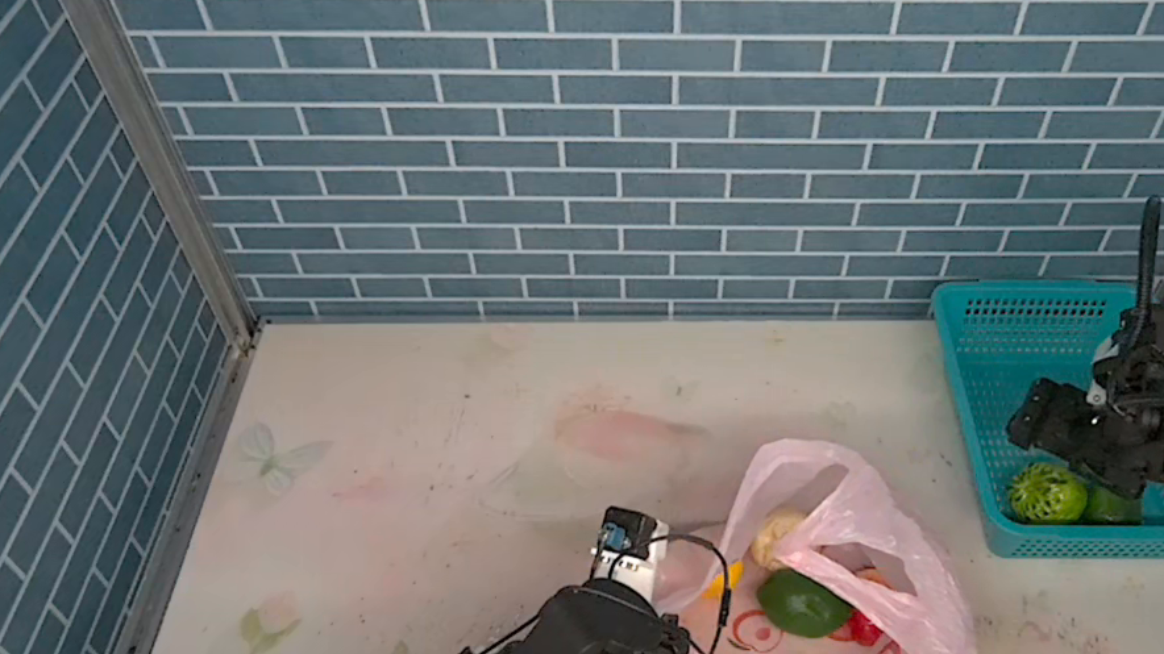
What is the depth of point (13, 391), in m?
0.84
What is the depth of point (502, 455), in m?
1.11
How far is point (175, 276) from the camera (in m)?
1.14
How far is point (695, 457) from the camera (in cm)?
112.2
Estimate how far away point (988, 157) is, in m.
1.09
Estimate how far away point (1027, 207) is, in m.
1.14
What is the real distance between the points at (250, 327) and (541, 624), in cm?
87.9
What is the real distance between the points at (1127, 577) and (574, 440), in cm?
61.4
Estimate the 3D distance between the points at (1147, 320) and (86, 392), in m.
0.97
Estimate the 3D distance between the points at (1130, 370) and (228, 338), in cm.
106.5
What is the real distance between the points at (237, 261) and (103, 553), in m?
0.40
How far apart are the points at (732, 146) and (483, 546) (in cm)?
51.7
